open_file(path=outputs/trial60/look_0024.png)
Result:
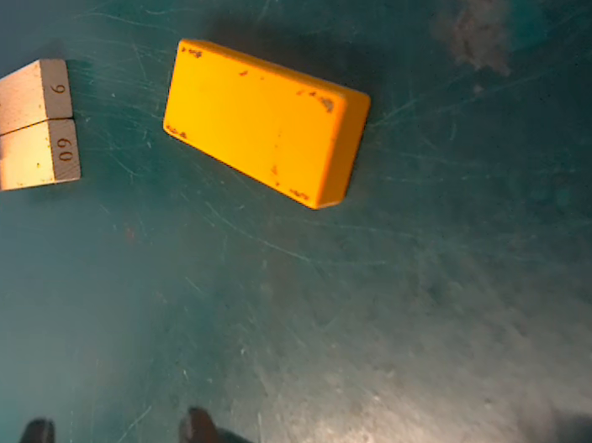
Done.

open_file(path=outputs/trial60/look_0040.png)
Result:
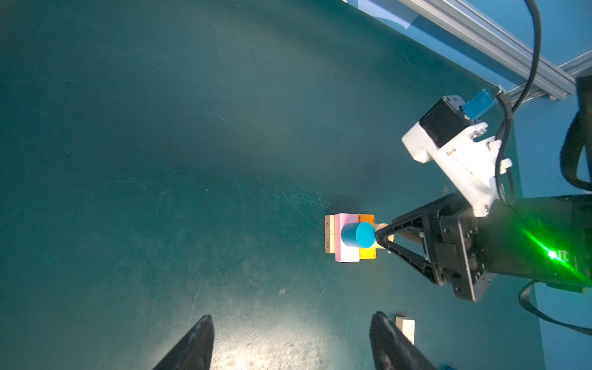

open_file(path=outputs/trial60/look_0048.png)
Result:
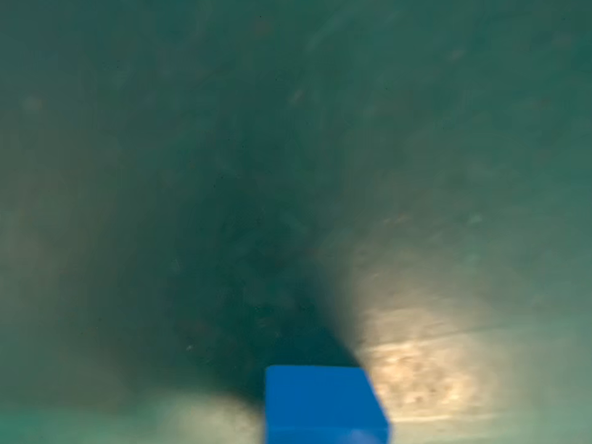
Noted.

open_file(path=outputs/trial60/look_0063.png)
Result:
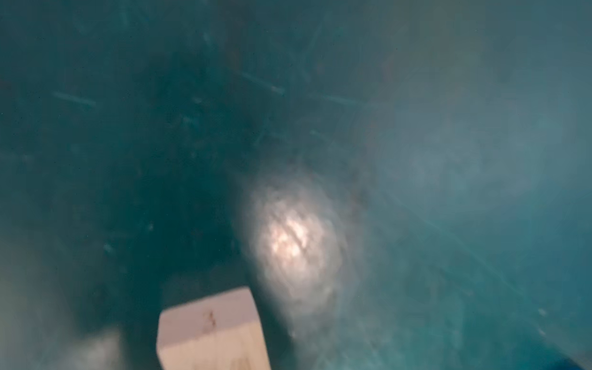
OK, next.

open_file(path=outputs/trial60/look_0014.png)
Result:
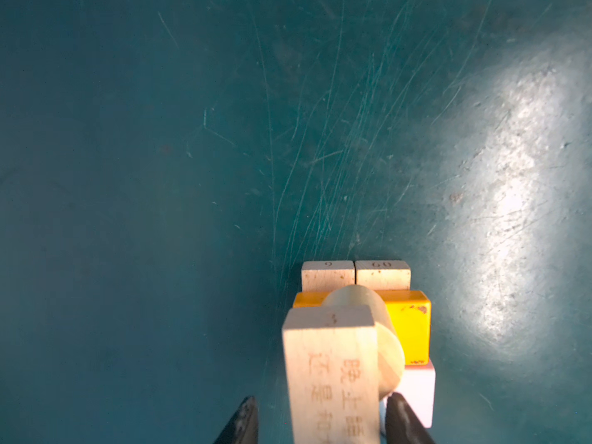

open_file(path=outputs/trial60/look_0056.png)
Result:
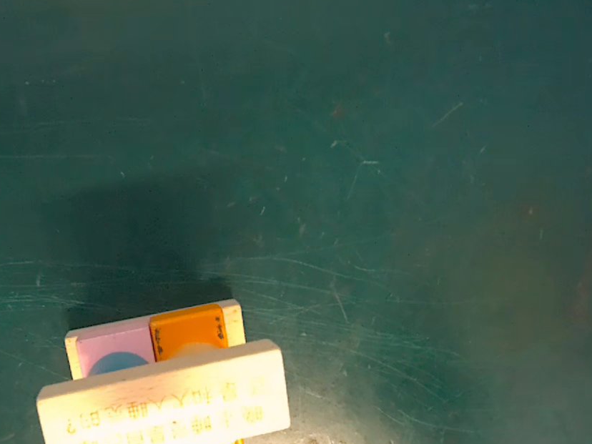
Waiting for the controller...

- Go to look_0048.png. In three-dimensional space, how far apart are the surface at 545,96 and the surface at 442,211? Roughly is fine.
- ~4 cm
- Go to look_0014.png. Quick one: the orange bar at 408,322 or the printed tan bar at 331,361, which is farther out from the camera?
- It's the orange bar.
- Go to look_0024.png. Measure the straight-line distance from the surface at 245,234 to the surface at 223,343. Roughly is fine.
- Around 4 cm, point to point.
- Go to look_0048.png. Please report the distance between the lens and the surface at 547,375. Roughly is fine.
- About 13 cm.
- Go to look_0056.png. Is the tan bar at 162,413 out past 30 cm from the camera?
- Nope
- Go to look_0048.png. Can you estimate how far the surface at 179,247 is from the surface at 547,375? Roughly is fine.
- ~12 cm
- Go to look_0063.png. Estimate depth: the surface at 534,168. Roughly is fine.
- About 10 cm from the camera.
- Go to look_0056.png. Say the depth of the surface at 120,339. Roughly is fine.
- Roughly 18 cm.
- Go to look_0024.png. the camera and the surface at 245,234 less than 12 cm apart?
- Nope
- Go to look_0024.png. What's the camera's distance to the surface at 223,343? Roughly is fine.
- 20 cm from the camera.
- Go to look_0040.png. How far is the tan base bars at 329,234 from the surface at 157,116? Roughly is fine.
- Straight line: 25 cm.
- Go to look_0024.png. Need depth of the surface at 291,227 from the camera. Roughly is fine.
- 17 cm.
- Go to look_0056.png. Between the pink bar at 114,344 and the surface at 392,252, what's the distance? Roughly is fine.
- ~13 cm
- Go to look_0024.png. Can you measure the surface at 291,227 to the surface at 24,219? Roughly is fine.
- Roughly 15 cm.
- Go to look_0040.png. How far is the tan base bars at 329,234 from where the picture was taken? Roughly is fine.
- 29 cm from the camera.
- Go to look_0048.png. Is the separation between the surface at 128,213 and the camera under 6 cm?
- Nope
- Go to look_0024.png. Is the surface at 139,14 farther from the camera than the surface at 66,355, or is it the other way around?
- That's the surface at 66,355.
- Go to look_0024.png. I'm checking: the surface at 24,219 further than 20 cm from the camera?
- Yep
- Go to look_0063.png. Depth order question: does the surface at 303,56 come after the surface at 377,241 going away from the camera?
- Nope
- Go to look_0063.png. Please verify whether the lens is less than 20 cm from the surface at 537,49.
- Yep
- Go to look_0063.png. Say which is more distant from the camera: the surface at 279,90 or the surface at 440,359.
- The surface at 440,359 is the farther one.
